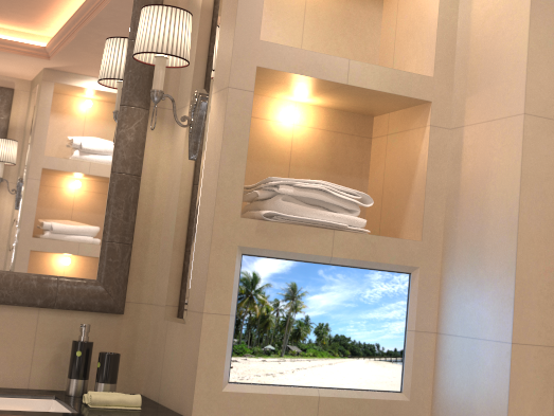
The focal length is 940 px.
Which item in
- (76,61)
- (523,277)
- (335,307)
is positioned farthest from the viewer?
(76,61)

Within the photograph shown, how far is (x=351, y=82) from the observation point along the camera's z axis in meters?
2.84

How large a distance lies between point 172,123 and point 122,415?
1017mm

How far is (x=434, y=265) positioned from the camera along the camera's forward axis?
2.93 metres

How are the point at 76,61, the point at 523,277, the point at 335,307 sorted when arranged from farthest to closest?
the point at 76,61
the point at 335,307
the point at 523,277

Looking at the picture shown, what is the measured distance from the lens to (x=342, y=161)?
324cm

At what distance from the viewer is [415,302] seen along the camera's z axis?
114 inches

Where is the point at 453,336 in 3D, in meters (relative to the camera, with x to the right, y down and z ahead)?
(0.53, 0.38, 2.83)

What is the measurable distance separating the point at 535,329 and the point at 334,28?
127 centimetres

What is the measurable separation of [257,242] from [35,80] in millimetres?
890

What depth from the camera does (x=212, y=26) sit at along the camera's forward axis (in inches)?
113

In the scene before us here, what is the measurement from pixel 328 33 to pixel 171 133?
2.15ft

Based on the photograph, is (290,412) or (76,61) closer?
(290,412)

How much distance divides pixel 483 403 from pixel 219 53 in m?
1.26

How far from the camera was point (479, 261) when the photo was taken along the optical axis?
2755mm

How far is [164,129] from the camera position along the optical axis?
123 inches

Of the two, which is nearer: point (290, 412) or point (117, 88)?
point (290, 412)

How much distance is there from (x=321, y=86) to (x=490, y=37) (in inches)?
21.3

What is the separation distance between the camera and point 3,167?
2888 millimetres

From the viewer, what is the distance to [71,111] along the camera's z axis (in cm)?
298

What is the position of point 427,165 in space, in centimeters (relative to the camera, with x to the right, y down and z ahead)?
(47, -13, 294)

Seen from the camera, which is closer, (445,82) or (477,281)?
(477,281)

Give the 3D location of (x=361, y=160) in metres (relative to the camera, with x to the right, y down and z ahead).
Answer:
(0.30, -0.17, 3.27)
